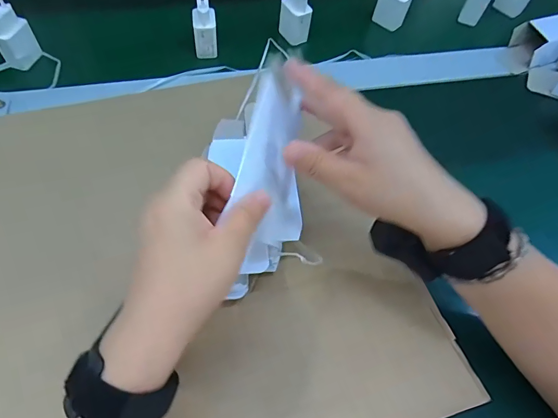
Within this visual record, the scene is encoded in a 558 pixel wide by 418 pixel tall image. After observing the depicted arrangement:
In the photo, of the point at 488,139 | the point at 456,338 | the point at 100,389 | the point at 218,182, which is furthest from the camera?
the point at 488,139

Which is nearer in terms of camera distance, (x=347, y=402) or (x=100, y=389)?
(x=100, y=389)

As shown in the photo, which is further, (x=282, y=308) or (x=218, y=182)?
(x=282, y=308)

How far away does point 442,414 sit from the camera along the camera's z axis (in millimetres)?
291

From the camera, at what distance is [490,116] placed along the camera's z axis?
55.4 cm

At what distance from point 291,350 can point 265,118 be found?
19.3 centimetres

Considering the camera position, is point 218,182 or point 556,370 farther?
point 556,370

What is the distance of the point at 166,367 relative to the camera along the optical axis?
195 mm

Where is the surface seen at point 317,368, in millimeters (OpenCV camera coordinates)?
(32, 132, 315)

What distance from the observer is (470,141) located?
0.59 meters

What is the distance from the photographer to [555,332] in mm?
274

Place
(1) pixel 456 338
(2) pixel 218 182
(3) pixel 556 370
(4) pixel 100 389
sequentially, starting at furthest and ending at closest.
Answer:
(1) pixel 456 338 > (3) pixel 556 370 > (2) pixel 218 182 > (4) pixel 100 389

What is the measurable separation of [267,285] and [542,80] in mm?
437

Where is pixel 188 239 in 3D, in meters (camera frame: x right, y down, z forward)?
(-0.050, 0.017, 0.204)

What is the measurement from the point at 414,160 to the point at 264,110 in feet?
0.34

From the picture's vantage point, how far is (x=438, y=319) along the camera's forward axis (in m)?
0.32

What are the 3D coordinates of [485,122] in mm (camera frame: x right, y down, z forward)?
(297, -124, 562)

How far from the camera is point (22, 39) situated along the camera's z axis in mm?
433

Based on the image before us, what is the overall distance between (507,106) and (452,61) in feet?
0.36

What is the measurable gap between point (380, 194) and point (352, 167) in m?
0.02

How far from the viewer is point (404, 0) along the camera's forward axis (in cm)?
51.9

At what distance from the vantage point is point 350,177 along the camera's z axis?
0.24 metres

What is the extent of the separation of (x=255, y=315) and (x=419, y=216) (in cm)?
16.3
